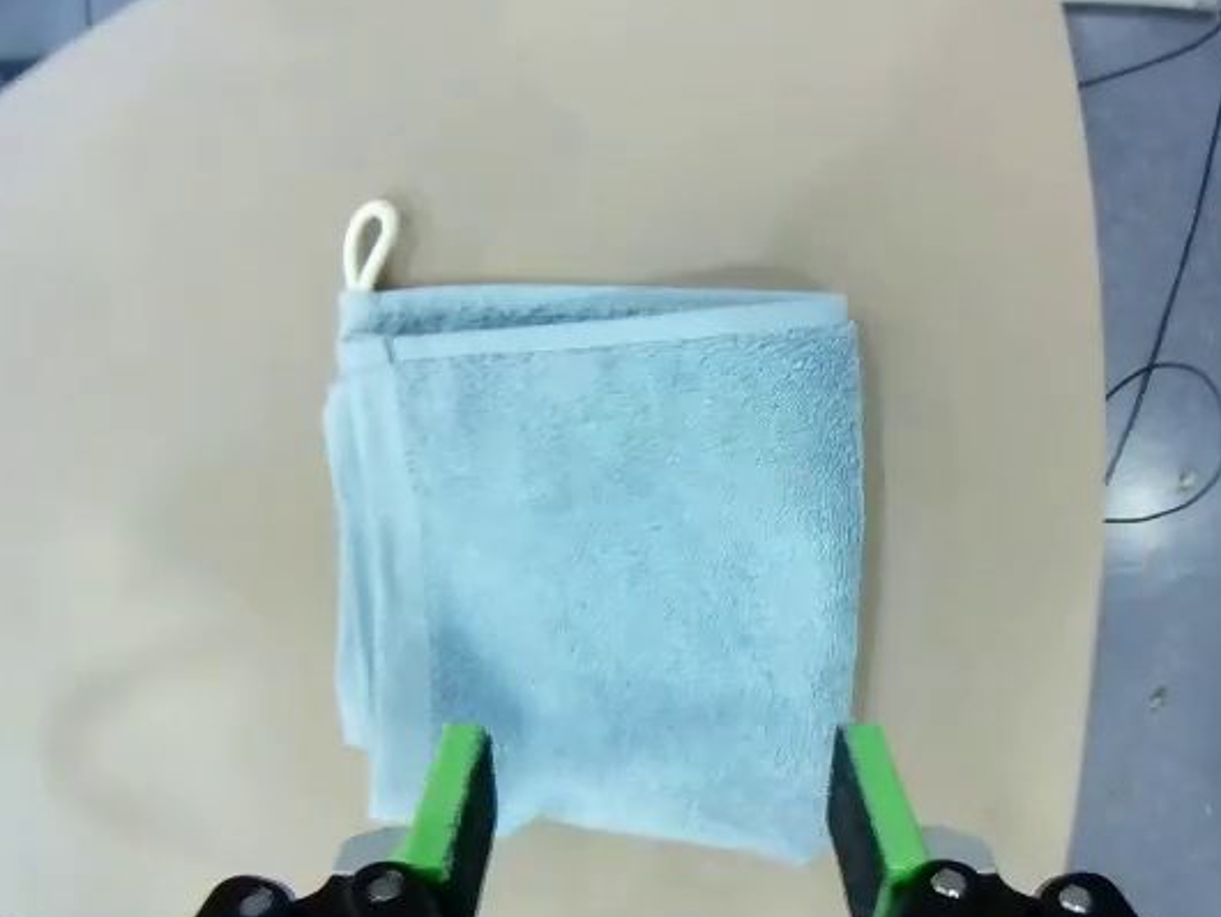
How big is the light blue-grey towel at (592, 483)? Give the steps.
Real size ≈ 17.4 cm
Endpoints: (584, 825), (598, 288)
Size in the image = √((598 - 584)² + (825 - 288)²) = 537 px
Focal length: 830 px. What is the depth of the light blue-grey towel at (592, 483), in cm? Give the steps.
Depth = focal length × real size / size in the image = 830 × 17.4 / 537 = 26.9 cm
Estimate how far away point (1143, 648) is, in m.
1.128
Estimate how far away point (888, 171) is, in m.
0.225
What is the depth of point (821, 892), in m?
0.291
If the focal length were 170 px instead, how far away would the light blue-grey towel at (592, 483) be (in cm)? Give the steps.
Depth = focal length × real size / size in the image = 170 × 17.4 / 537 = 5.5 cm
